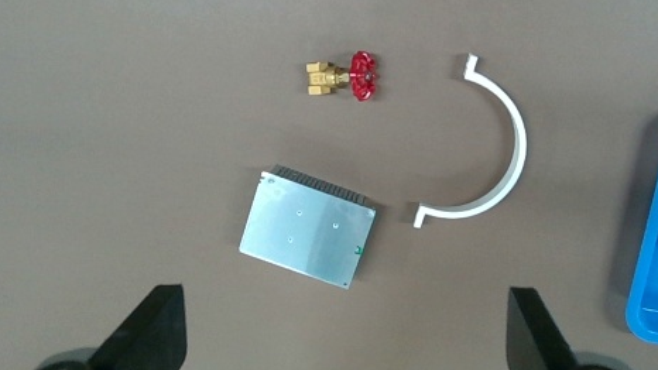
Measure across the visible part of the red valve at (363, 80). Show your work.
Physical size ≈ 5.1 cm
Edges: (363, 51), (363, 100)
Apparent size = 100 - 51 = 49 px
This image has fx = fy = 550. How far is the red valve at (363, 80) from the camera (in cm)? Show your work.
Distance from the camera = focal length × physical size / apparent size = 550 × 5.1 / 49 = 57.2 cm
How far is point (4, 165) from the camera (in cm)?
64.6
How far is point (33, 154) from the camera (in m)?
0.642
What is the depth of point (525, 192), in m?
0.615
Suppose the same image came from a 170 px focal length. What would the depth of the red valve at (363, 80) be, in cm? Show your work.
Distance from the camera = focal length × physical size / apparent size = 170 × 5.1 / 49 = 17.7 cm
